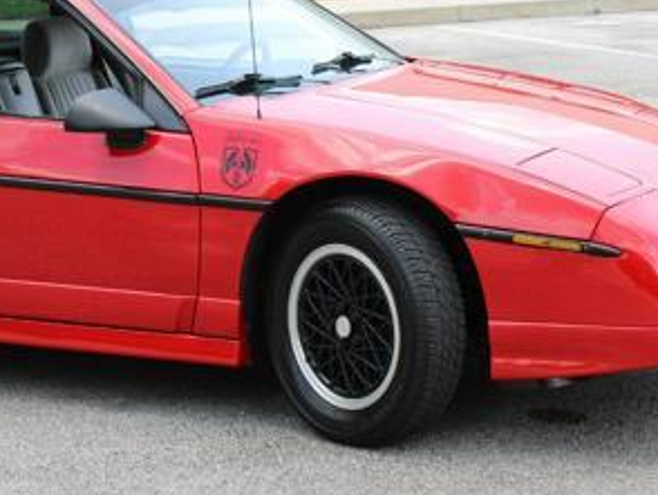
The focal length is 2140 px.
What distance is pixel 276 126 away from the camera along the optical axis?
6.37 metres

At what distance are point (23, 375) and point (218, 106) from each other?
51.3 inches

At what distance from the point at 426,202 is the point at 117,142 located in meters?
1.00

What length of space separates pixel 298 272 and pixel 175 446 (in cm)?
64

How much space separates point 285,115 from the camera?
21.2 feet

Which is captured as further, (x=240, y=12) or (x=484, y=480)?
(x=240, y=12)

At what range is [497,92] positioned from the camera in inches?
275

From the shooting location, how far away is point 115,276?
657 cm

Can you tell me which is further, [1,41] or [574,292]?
[1,41]

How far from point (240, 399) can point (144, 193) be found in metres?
0.80

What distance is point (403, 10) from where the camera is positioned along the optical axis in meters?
20.8

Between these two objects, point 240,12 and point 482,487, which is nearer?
point 482,487

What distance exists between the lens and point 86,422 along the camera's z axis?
21.7 ft

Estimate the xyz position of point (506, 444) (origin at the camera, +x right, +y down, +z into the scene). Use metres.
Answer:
(0.52, 0.57, 6.27)

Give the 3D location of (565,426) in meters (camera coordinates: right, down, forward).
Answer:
(0.71, 0.54, 6.46)

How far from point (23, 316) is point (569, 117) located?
1833 mm

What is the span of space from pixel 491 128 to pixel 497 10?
15058 mm

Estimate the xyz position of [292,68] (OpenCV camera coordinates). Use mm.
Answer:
(-120, -584, 6976)

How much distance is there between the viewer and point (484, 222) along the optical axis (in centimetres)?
604

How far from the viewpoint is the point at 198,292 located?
6454 millimetres

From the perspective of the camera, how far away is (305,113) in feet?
21.2
